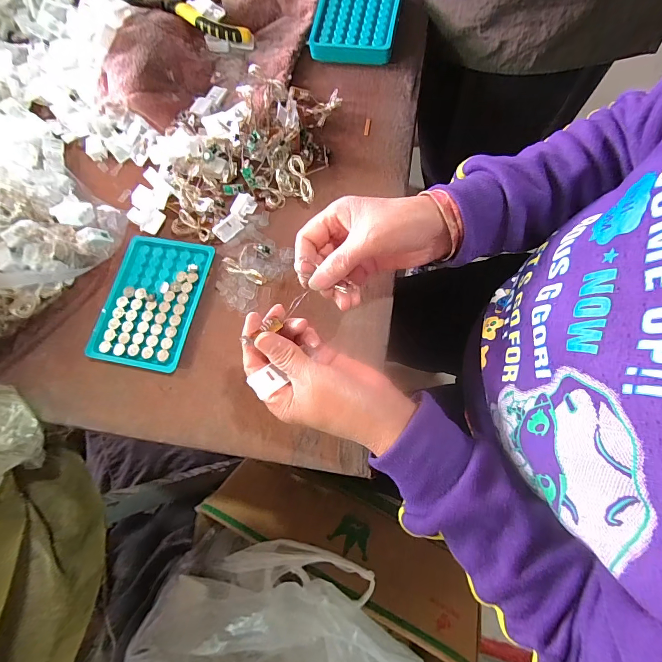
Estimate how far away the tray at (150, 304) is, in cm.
35.6
